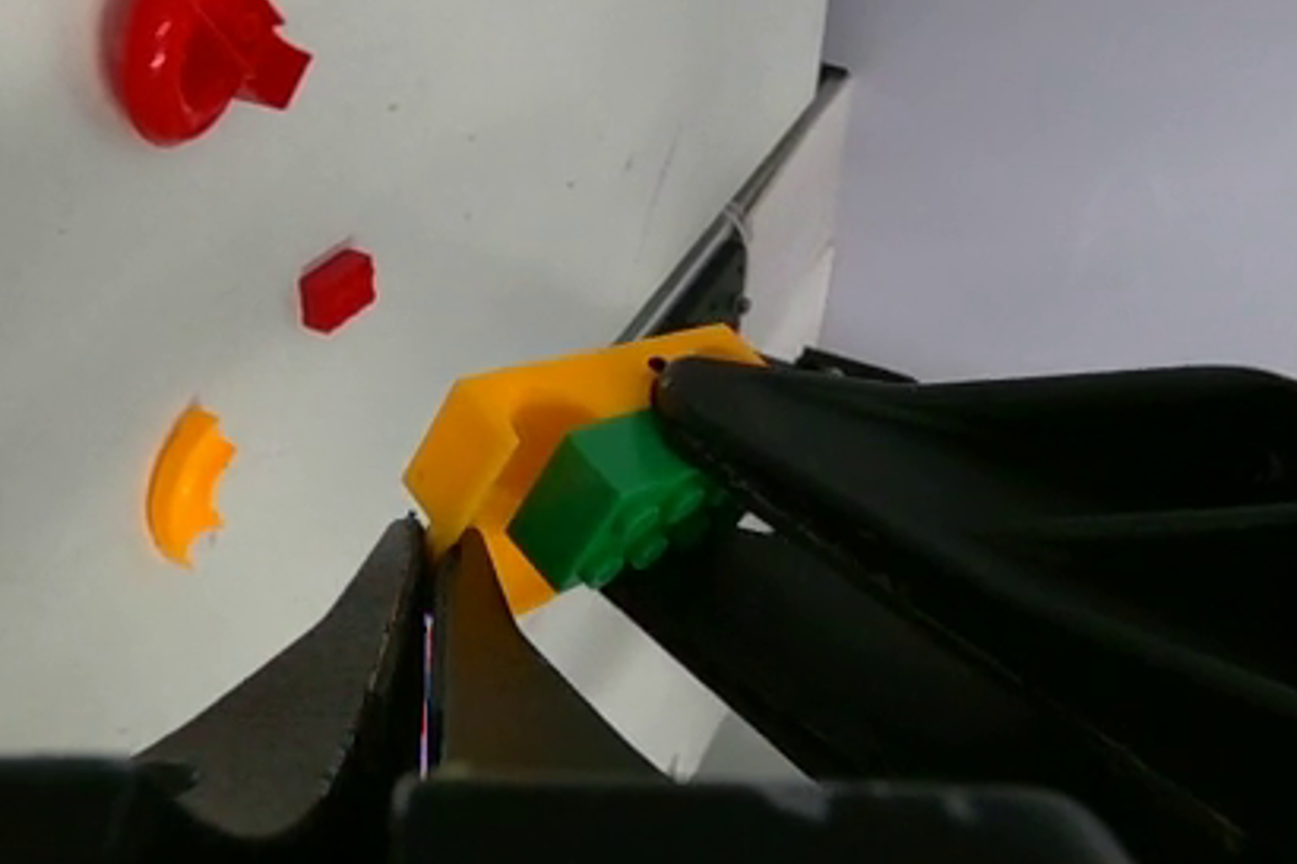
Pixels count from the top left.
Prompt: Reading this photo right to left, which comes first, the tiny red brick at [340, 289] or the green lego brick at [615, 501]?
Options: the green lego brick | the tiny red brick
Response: the green lego brick

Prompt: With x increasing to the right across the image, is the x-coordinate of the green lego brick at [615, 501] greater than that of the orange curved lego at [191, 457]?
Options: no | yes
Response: yes

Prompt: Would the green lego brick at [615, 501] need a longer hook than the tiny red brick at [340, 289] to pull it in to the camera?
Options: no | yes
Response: no

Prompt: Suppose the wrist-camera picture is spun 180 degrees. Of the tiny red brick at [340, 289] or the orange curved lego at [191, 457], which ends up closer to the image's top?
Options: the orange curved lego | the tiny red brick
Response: the orange curved lego

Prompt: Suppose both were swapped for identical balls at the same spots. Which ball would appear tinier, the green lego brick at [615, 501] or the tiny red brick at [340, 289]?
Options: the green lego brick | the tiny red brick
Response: the tiny red brick

